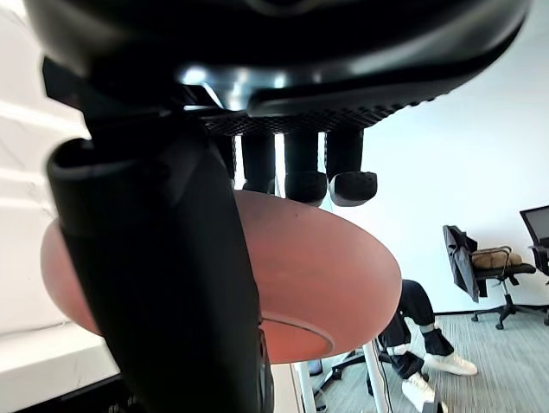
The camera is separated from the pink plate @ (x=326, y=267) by 9 cm.
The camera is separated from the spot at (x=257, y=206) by 9 cm.
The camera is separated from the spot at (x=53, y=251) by 12 cm.
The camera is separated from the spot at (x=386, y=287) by 11 cm.
